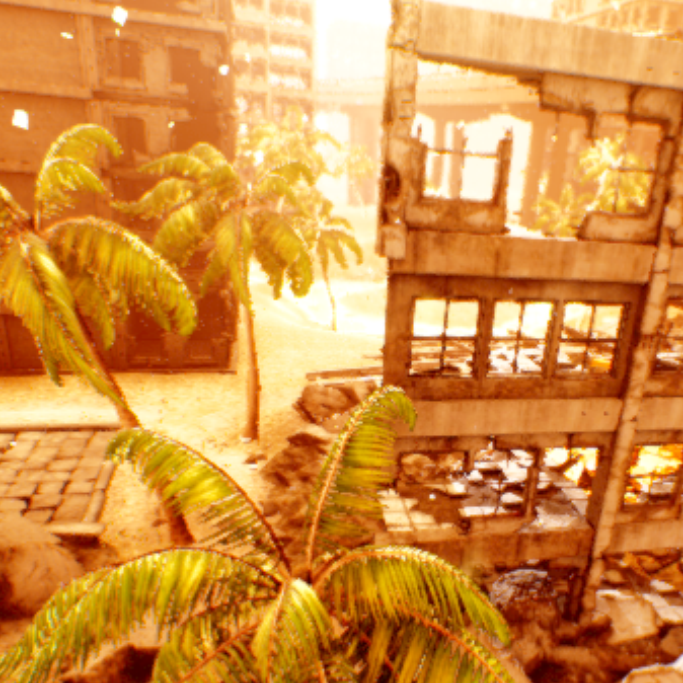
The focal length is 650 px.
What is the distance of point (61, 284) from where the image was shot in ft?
54.2

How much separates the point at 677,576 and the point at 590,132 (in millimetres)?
12856

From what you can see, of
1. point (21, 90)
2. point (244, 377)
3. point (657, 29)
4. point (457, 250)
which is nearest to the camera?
point (457, 250)

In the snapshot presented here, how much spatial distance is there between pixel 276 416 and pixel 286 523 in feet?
31.0

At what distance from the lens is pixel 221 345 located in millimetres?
34672

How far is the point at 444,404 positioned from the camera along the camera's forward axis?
1169 cm

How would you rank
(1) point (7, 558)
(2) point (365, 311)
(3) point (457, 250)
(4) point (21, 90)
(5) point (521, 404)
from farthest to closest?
(2) point (365, 311) → (4) point (21, 90) → (1) point (7, 558) → (5) point (521, 404) → (3) point (457, 250)

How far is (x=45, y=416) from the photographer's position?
28110 millimetres

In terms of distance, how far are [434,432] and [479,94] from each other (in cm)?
6803

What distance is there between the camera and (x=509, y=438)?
12.2 metres

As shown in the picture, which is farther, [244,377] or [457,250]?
[244,377]

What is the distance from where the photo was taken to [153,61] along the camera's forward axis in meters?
30.9

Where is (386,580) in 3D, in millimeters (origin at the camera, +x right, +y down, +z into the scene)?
(459, 2367, 6156)

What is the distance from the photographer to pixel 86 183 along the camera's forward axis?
54.6ft

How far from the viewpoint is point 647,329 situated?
38.2ft

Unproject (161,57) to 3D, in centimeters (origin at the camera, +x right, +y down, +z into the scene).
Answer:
(-723, -1176, 3090)

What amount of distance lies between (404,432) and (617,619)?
784 cm

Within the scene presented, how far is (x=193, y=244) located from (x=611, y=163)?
5520 cm

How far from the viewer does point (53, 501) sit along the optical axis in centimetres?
2134

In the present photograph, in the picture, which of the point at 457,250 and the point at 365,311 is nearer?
the point at 457,250

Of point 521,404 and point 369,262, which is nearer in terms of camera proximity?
point 521,404

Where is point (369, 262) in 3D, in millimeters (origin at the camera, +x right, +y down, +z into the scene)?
(3720, -8273, 73159)

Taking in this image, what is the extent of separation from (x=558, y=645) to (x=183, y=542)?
10.9 m
